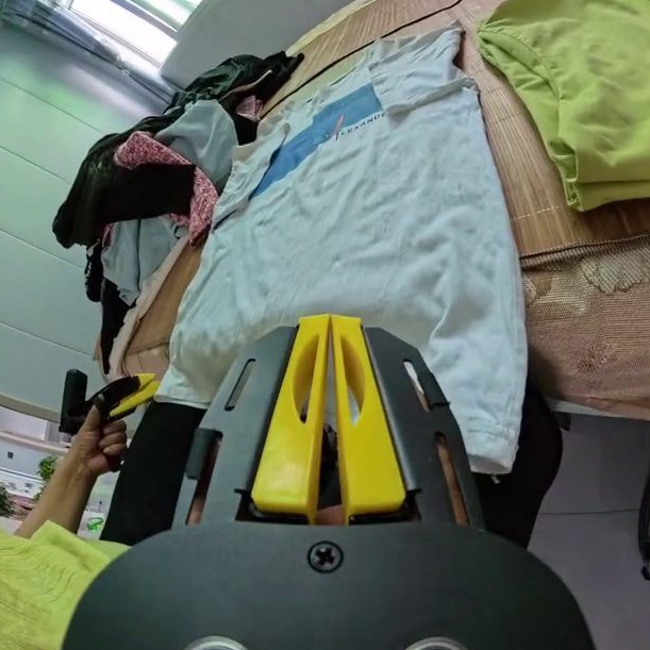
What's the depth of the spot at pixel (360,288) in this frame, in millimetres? about 276 mm
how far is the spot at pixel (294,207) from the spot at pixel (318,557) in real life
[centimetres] about 44.1 cm
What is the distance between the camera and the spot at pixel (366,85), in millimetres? about 463 mm
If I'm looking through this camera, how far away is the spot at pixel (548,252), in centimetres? about 17.5 cm
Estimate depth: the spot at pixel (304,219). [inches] about 15.4 in
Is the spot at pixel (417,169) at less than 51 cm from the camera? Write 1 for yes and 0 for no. 1
